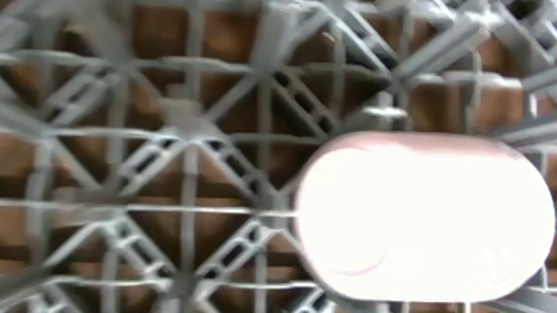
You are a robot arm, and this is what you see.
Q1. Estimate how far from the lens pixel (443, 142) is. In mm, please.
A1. 179 millimeters

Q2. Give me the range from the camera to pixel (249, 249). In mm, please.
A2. 224 millimeters

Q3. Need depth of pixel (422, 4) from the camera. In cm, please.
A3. 24.8 centimeters

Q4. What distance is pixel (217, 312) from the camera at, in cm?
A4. 22.0 centimeters

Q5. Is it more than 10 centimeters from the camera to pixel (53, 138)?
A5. Yes

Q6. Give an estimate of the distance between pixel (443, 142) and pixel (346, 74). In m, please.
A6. 0.080 meters

